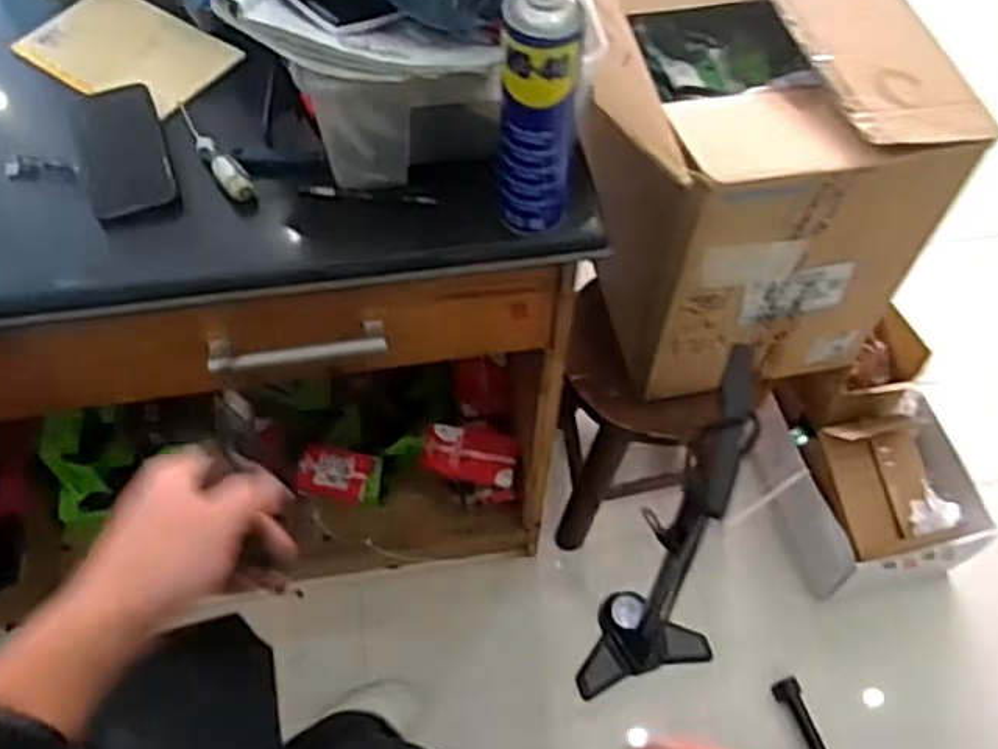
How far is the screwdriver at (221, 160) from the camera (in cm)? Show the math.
Edges: (180, 107), (254, 205)
Physical size parallel to the image plane: about 12.0 cm
Apparent size = sqrt((254 - 180)^2 + (205 - 107)^2) = 123 px
Focal length: about 880 px
Depth = focal length * physical size / apparent size = 880 * 12.0 / 123 = 85.9 cm
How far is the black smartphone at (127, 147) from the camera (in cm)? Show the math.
Edges: (107, 91), (139, 217)
Physical size parallel to the image plane: about 12.9 cm
Apparent size = sqrt((139 - 107)^2 + (217 - 91)^2) = 130 px
Depth = focal length * physical size / apparent size = 880 * 12.9 / 130 = 87.3 cm
